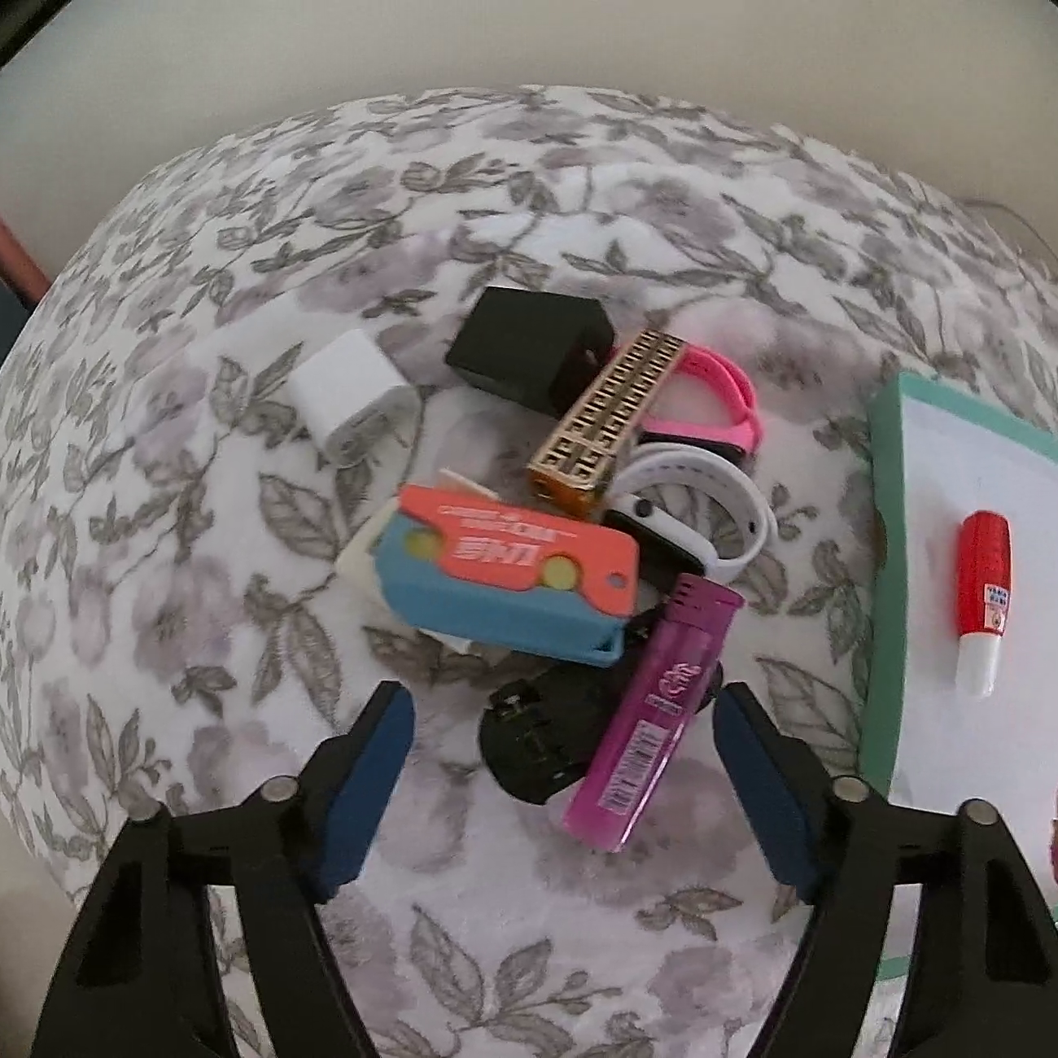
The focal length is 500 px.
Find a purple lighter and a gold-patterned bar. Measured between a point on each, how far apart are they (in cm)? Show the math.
Purple lighter: pixel (663, 696), depth ~ 12.5 cm
Gold-patterned bar: pixel (572, 468), depth ~ 14.2 cm
Offset across the image ~ 6.6 cm
Depth offset = 14.2 - 12.5 = 1.7 cm
Straight-line distance = sqrt(offset across the image**2 + depth offset**2) = sqrt(6.6**2 + 1.7**2) = 6.8 cm
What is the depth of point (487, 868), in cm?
14.6
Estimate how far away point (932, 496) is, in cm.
17.0
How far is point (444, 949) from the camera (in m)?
0.136
